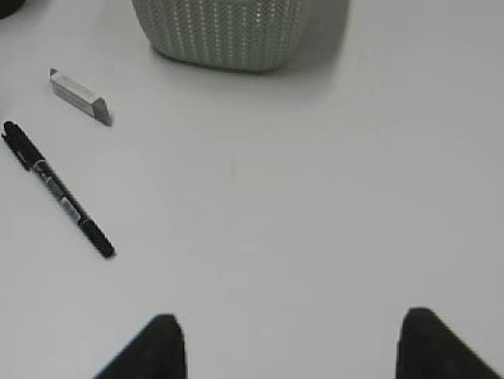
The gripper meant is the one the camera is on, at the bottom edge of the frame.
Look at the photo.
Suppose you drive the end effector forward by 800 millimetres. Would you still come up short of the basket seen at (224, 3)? No
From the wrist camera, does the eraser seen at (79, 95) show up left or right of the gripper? Left
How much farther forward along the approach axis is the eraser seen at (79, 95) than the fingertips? 363 millimetres
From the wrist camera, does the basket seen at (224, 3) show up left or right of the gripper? Left
